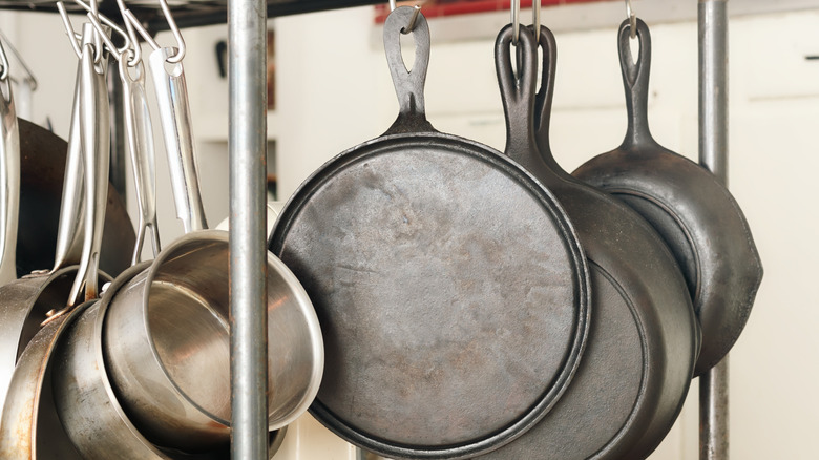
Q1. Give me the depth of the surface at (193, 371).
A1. 104.6 centimeters

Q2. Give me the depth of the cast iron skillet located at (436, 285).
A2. 99.8 centimeters

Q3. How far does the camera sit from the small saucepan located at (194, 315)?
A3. 105.6 centimeters

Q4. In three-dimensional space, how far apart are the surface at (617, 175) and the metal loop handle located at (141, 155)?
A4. 47.3 centimeters

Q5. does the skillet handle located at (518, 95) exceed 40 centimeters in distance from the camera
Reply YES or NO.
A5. YES

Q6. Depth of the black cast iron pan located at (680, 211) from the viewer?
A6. 120.3 centimeters

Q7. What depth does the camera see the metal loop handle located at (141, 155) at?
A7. 108.3 centimeters

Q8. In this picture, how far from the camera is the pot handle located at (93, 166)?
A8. 105.6 centimeters

